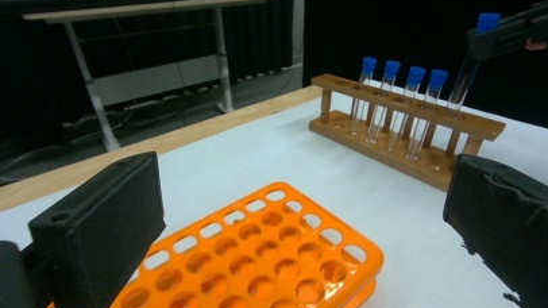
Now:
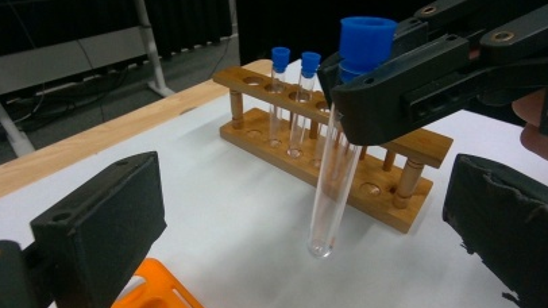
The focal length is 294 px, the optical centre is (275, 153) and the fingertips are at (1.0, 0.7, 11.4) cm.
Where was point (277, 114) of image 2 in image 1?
[357, 113]
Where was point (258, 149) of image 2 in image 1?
[341, 137]
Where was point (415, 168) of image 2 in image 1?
[473, 145]
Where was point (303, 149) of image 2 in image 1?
[378, 139]
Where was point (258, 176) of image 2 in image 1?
[341, 156]
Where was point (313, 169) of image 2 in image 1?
[387, 152]
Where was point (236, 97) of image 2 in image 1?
[327, 97]
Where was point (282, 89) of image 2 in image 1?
[366, 90]
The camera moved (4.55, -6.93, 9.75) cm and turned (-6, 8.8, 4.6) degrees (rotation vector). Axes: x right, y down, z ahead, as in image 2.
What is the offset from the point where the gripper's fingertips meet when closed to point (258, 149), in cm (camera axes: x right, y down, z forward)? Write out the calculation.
Match in image 1: (341, 137)
Lens distortion: small
Corrected for the turn = (341, 137) rotated by (6, -8.8, -4.6) degrees = (293, 103)
Parallax in y = 103 - 149 = -46 px
Pixels from centre = 103 - 153 = -50 px
Depth = (focal length * move down - pixels from centre * move ahead) / parallax = (294 * (-6.93) - (-50) * 9.75) / (-46) = (-2037.42 - (-487.5)) / (-46) = -1549.92 / (-46) = 33.7 cm
Right of the camera = (x - centre x) * depth / focal length = (258 - 275) * 33.7 / 294 = -1.9 cm
Down from the camera = (y - centre y) * depth / focal length = (149 - 153) * 33.7 / 294 = -0.5 cm
From the fingertips = (right, down, depth) - fingertips = (-1.9, -0.5, 33.7) - (1.0, 0.7, 11.4) = (-2.9, -1.2, 22.3) cm
Is that point where the fingertips would close? no
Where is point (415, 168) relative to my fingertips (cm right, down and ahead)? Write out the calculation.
Match in image 1: (473, 145)
Lens distortion: small
Corrected for the turn = (473, 145) rotated by (6, -8.8, -4.6) degrees = (412, 103)
Parallax in y = 103 - 168 = -65 px
Pixels from centre = 103 - 153 = -50 px
Depth = (focal length * move down - pixels from centre * move ahead) / parallax = (294 * (-6.93) - (-50) * 9.75) / (-65) = (-2037.42 - (-487.5)) / (-65) = -1549.92 / (-65) = 23.8 cm
Right of the camera = (x - centre x) * depth / focal length = (415 - 275) * 23.8 / 294 = 11.3 cm
Down from the camera = (y - centre y) * depth / focal length = (168 - 153) * 23.8 / 294 = 1.2 cm
From the fingertips = (right, down, depth) - fingertips = (11.3, 1.2, 23.8) - (1.0, 0.7, 11.4) = (10.3, 0.5, 12.4) cm
Is that point where the fingertips would close? no
